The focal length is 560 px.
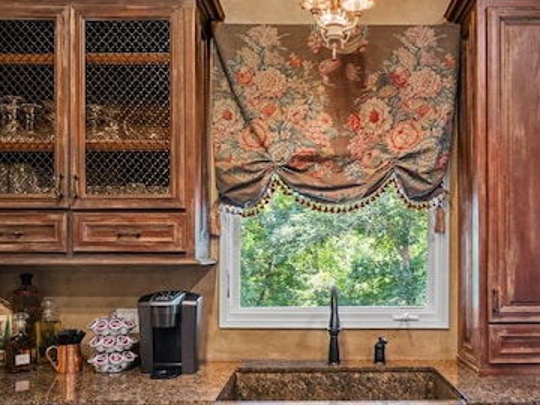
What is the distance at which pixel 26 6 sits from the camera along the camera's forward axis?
223 cm

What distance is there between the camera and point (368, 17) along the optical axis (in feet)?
8.02

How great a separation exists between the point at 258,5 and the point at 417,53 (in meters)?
0.72

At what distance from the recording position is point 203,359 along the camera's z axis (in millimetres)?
2417

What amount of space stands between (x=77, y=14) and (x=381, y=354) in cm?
177

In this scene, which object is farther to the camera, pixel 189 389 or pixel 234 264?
pixel 234 264

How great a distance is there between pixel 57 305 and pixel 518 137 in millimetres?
2002

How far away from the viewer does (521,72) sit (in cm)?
200

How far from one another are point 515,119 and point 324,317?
44.4 inches

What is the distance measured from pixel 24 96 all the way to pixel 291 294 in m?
1.32

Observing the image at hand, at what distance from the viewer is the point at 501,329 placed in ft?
6.36

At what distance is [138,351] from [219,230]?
2.03ft

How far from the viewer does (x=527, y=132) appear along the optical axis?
6.49 feet

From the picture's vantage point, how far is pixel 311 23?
244cm

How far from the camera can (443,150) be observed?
89.0 inches

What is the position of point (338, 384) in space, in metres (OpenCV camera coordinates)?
(0.28, 0.75, 2.22)

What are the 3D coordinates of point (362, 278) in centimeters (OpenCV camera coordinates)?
(41, 34, 244)

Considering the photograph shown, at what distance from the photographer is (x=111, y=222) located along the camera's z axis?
7.03 feet

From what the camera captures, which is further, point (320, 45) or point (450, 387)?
point (320, 45)

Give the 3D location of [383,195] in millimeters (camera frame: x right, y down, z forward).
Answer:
(507, -29, 2448)
